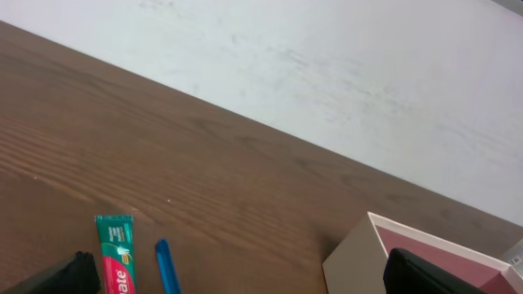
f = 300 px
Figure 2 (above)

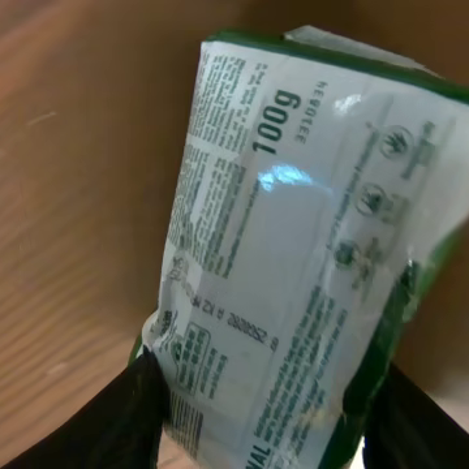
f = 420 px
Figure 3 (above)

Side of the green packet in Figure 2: left.
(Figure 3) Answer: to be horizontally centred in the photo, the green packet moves left.
